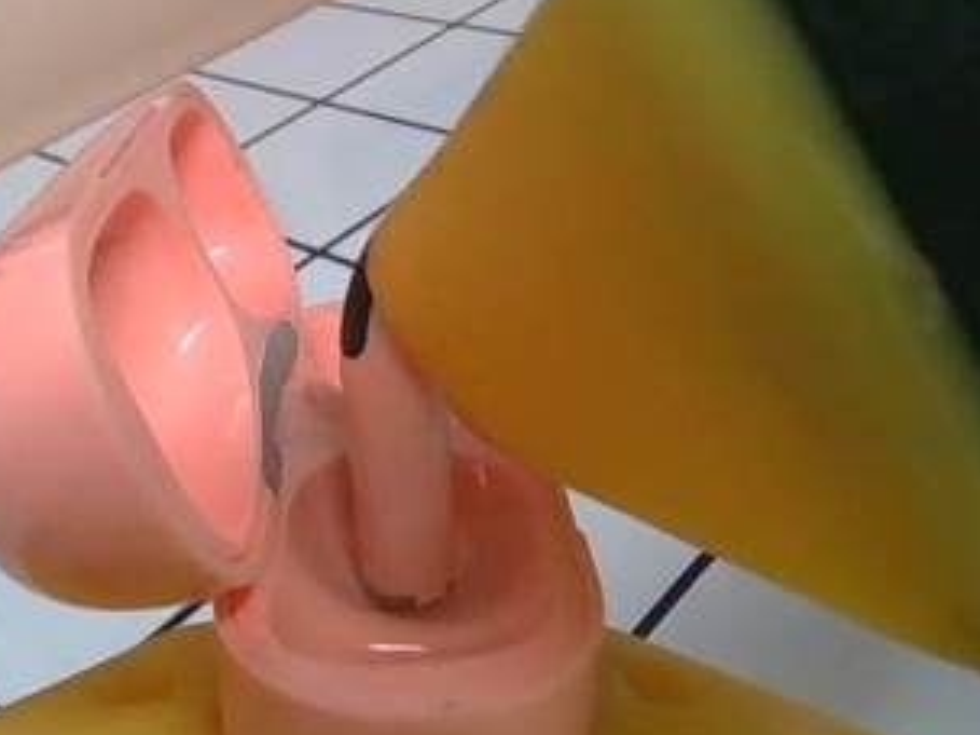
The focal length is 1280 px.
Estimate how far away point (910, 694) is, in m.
0.28
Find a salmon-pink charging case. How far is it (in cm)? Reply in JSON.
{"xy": [114, 373], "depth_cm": 6.0}
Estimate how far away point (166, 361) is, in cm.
7.3
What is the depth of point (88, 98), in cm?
68.5
